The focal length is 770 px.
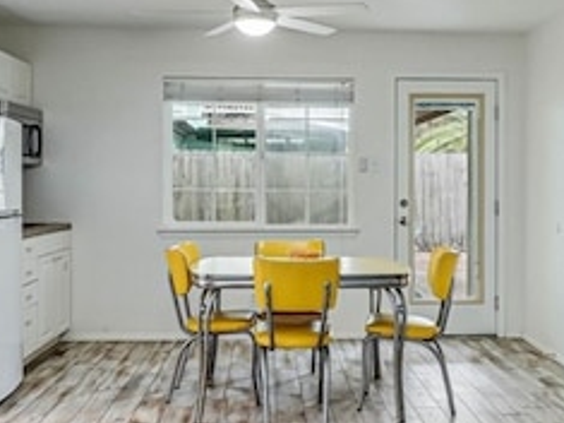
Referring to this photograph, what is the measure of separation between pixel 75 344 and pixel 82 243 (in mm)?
786

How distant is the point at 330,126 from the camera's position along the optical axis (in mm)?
6258

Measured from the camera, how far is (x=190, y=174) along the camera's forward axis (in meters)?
6.26

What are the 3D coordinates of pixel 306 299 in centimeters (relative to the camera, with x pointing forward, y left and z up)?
(385, -12, -43)

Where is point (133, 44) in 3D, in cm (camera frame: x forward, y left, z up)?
(611, 118, 133)

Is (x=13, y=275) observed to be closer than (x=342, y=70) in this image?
Yes

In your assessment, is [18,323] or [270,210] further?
[270,210]

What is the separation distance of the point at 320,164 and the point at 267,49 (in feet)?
3.36

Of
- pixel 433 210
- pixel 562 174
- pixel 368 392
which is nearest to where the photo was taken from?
pixel 368 392

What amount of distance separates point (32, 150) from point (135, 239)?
1040mm

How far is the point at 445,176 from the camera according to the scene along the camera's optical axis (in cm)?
640

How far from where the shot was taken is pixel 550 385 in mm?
4801

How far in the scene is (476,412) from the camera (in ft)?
13.9

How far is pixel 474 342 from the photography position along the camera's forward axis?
240 inches

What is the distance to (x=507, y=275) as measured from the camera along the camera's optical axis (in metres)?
6.25

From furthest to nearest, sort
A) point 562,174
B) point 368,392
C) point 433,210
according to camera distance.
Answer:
point 433,210
point 562,174
point 368,392

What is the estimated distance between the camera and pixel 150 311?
6180mm

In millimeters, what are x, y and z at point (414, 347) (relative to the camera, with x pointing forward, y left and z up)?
(5972, -1032, -1049)

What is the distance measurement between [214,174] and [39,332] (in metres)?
1.84

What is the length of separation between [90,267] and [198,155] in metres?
1.24

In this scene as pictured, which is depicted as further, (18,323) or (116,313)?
(116,313)

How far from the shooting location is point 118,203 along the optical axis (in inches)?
243

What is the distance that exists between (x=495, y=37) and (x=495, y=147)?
90cm
